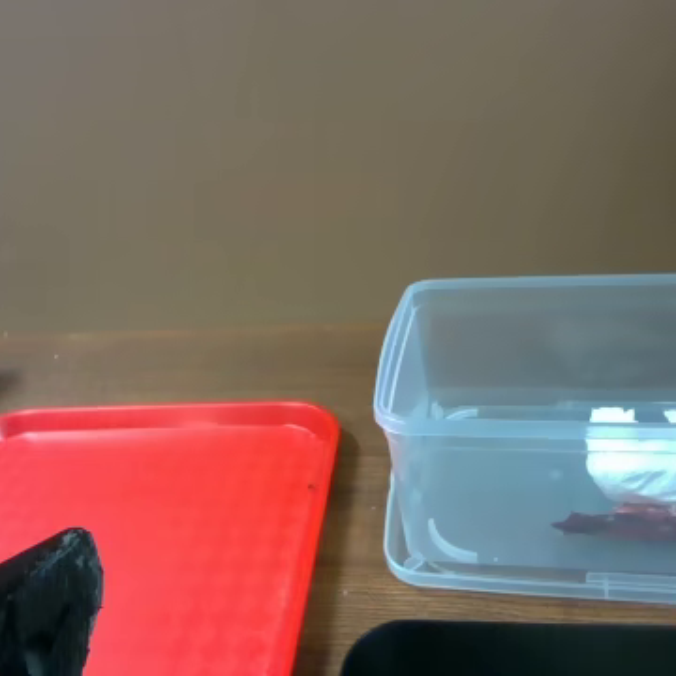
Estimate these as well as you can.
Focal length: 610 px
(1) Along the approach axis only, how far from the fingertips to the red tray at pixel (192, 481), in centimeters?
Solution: around 26.9 centimeters
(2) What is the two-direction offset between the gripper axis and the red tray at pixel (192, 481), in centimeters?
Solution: left by 14.1 centimeters, down by 19.6 centimeters
